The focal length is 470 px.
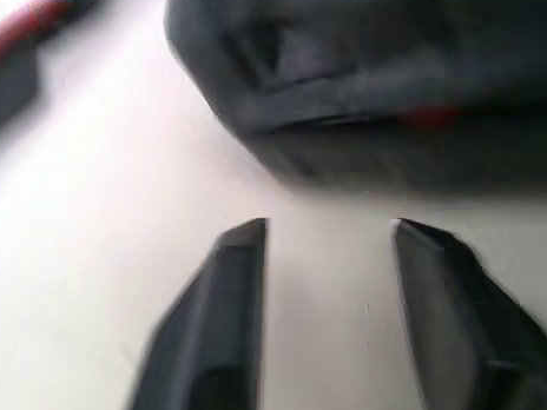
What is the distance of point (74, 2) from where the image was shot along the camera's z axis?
46.4cm

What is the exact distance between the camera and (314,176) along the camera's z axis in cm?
13.6

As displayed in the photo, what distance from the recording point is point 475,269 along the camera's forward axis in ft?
0.242

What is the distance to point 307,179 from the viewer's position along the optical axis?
0.137 metres

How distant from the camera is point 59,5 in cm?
45.5

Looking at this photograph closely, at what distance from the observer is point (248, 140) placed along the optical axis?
0.145 m
